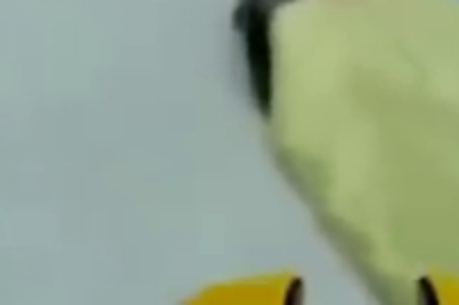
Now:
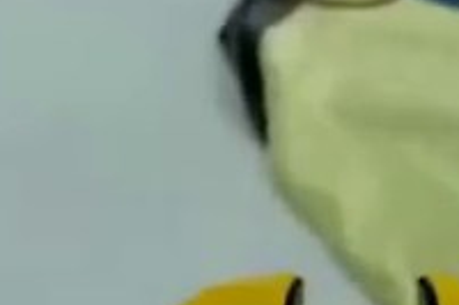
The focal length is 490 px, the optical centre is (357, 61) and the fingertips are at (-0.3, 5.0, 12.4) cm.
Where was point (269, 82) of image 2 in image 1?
[276, 62]
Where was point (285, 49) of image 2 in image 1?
[293, 31]
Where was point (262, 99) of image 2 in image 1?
[269, 78]
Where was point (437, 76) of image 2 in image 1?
[441, 63]
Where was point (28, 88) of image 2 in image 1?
[46, 67]
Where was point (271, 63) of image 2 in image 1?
[279, 44]
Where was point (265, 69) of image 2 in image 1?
[273, 50]
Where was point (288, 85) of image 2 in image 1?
[294, 66]
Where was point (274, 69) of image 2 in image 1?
[281, 51]
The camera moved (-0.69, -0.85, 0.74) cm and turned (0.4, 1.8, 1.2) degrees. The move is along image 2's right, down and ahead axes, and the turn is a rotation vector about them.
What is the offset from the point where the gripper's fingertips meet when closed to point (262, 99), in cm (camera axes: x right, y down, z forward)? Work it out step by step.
Same point in image 1: (269, 78)
Lens distortion: small
Without the rotation = (269, 78) rotated by (-0.4, -1.8, -1.2) degrees = (253, 84)
Parallax in y = 84 - 99 = -15 px
Pixels from centre = 84 - 61 = 23 px
Depth = (focal length × move down - pixels from centre × move ahead) / parallax = (490 × (-0.85) - 23 × 0.74) / (-15) = (-416.5 - 17.02) / (-15) = -433.52 / (-15) = 28.9 cm
Right of the camera = (x - centre x) × depth / focal length = (262 - 357) × 28.9 / 490 = -5.6 cm
Down from the camera = (y - centre y) × depth / focal length = (99 - 61) × 28.9 / 490 = 2.2 cm
From the fingertips = (right, down, depth) - fingertips = (-5.6, 2.2, 28.9) - (-0.3, 5.0, 12.4) = (-5.3, -2.8, 16.5) cm
Between the fingers? no
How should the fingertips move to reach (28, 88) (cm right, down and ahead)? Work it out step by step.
Same point in image 1: (46, 67)
Lens distortion: too large to triangulate
Depth ≈ 26.9 cm
Right of the camera ≈ -21.6 cm
Down from the camera ≈ 1.7 cm
From the fingertips = (right, down, depth) - fingertips = (-21.6, 1.7, 26.9) - (-0.3, 5.0, 12.4) = (-21.3, -3.3, 14.5) cm
Between the fingers? no
